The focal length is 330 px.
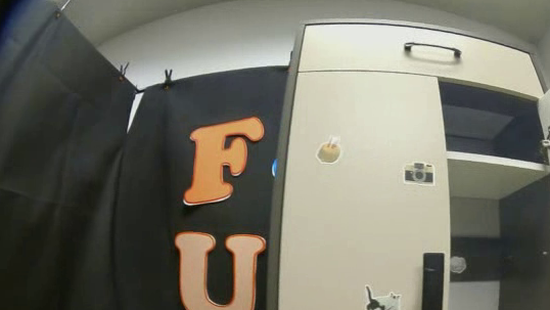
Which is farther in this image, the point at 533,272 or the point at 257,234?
the point at 257,234

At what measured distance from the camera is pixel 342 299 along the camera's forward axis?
40.0 cm

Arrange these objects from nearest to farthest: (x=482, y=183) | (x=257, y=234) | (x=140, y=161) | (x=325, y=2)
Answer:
(x=482, y=183), (x=257, y=234), (x=140, y=161), (x=325, y=2)

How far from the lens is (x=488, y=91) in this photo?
493 millimetres

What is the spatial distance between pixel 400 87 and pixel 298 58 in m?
0.200

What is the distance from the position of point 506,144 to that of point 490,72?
8.66 inches

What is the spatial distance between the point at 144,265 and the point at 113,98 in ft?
2.799

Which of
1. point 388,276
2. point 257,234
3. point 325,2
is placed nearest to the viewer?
point 388,276

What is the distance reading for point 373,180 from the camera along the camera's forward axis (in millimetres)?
461

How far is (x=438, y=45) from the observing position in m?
0.531

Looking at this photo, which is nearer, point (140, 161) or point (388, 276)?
point (388, 276)

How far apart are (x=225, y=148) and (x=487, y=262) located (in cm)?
91.3

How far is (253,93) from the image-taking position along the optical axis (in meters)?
1.248

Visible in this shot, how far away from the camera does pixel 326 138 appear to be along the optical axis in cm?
50.9

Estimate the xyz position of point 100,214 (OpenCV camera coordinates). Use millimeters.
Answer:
(-740, 222, 1210)

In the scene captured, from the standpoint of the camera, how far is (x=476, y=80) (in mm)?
485

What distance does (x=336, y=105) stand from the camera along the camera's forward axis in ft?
1.744

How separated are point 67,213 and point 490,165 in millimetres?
1264

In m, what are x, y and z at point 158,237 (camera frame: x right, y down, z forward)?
(-0.460, 0.332, 1.172)

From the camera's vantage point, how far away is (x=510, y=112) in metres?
0.531

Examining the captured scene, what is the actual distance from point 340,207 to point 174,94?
128.1cm

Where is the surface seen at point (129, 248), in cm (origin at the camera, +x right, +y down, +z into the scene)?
(-62.0, 38.7, 120.8)
